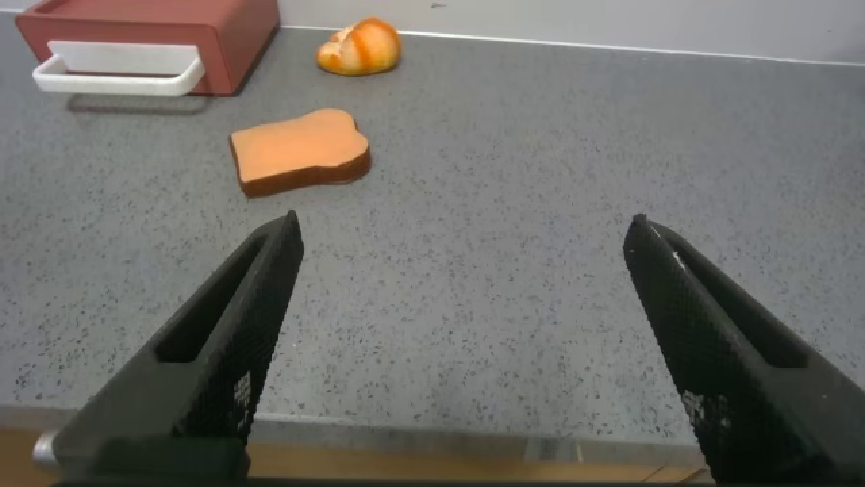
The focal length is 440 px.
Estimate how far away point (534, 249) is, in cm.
35.4
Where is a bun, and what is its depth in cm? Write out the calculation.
Location: (360, 49)
Edge pixels: (316, 56), (400, 40)
Size in pixels = sqrt((400 - 316)**2 + (56 - 40)**2) = 86 px
True size ~ 10.4 cm
Depth = focal length * true size / size in pixels = 440 * 10.4 / 86 = 53.2 cm
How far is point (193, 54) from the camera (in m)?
0.451
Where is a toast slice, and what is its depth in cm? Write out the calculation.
Location: (299, 150)
Edge pixels: (236, 164), (366, 138)
Size in pixels = sqrt((366 - 236)**2 + (164 - 138)**2) = 133 px
True size ~ 11.6 cm
Depth = focal length * true size / size in pixels = 440 * 11.6 / 133 = 38.4 cm
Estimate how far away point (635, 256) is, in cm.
11.6
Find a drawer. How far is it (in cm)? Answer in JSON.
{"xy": [149, 27], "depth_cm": 43.5}
